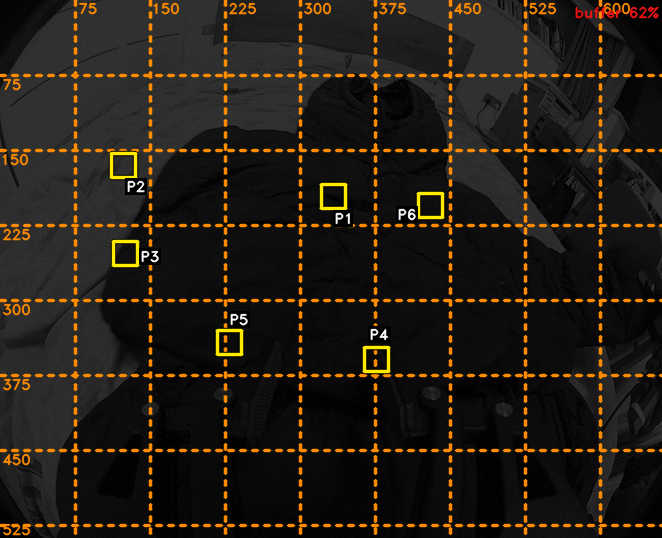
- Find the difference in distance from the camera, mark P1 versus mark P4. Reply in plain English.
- Mark P1 is farther from the camera than mark P4 by 8.8 cm.
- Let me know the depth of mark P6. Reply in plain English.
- Relative to the camera, mark P6 sits at a depth of 29.2 cm.
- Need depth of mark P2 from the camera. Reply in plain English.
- Mark P2 lies at roughly 27.1 cm from the camera.
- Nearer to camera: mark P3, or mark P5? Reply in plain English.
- Of mark P3 and mark P5, the shallower in depth is mark P5.
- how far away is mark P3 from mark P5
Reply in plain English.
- distance from mark P5 to mark P3 is roughly 11.3 cm
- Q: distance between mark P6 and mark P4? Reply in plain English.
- Taking depth into account, mark P6 and mark P4 are 24.8 cm apart.
